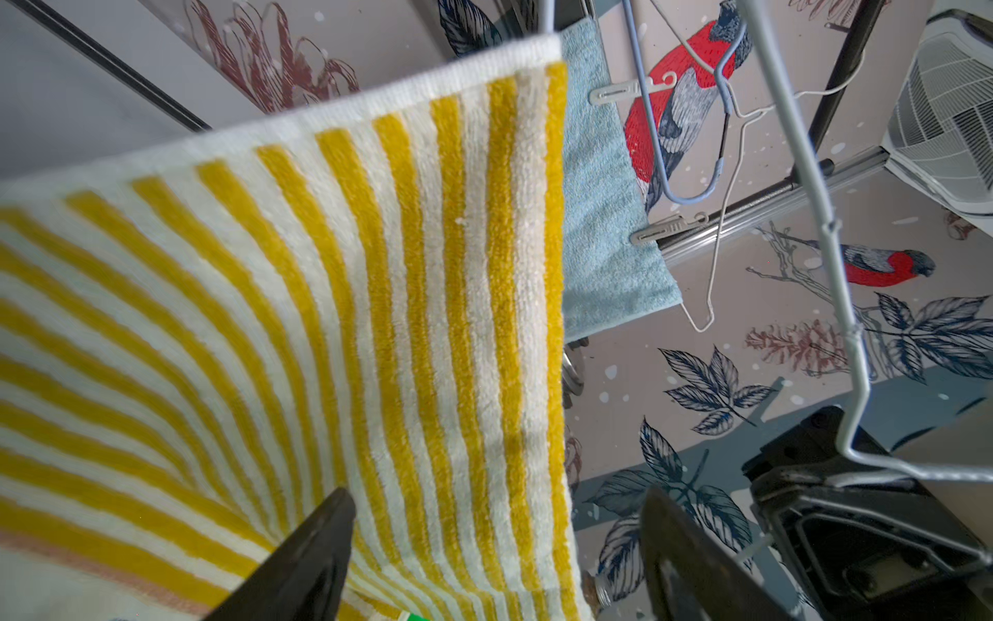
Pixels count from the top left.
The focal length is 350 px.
Q: I need to know whether the blue towel at pixel (618,279) is less than 500 millimeters from the hand's fingertips. True or false?
A: true
Q: Must the jaws be moved left so they line up with the white clothespin at pixel (618,91)? True or false?
A: false
Q: which direction should the robot hand go, and how much, to face the yellow-and-white striped towel at pixel (281,315) straight on
Use mm.
A: 70 millimeters to the left, 33 millimeters up
Q: If the hand keeps moving straight where it points, how far until the fingertips are level with the yellow-and-white striped towel at pixel (281,315)? Use mm.
A: approximately 38 millimeters
Q: From the fingertips, how far forward (along the gripper axis) is the white clothespin at pixel (618,91)? Use mm.
A: approximately 331 millimeters
Q: Vertically, in the gripper's view, how far is the white clothespin at pixel (618,91) from the jaws' center line? Use mm.
A: 107 millimeters up
